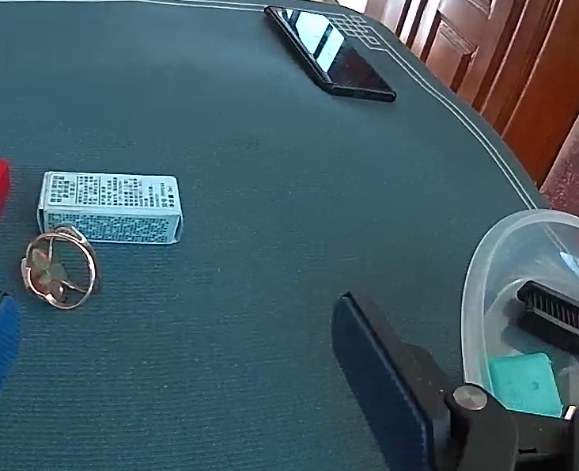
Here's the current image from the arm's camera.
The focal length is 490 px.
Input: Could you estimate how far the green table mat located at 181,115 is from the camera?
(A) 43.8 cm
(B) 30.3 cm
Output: (B) 30.3 cm
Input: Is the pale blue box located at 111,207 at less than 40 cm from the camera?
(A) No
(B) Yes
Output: (B) Yes
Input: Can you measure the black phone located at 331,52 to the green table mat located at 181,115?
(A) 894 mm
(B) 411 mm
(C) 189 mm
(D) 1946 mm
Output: (C) 189 mm
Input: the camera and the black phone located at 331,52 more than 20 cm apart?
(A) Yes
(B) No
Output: (A) Yes
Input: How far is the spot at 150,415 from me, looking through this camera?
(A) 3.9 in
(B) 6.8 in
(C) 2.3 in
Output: (B) 6.8 in
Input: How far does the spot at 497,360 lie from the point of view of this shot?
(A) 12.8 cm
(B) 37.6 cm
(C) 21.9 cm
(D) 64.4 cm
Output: (C) 21.9 cm
